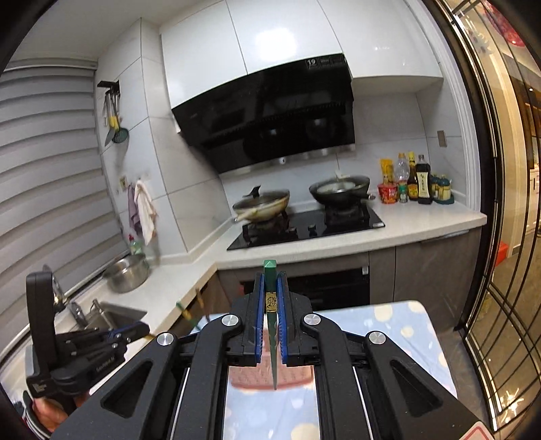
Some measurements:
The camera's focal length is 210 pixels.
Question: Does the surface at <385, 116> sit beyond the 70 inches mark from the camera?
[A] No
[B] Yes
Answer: A

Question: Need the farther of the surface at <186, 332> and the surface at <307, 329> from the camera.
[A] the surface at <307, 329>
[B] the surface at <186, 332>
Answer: B

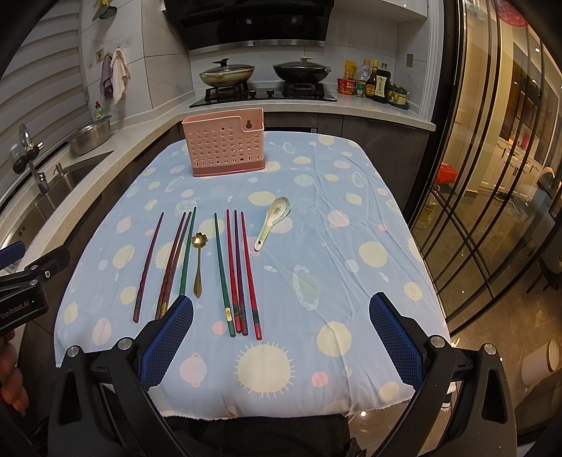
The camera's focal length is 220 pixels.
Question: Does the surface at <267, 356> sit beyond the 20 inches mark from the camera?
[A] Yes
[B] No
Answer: B

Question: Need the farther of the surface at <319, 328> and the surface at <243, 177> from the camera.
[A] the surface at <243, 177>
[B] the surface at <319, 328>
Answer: A

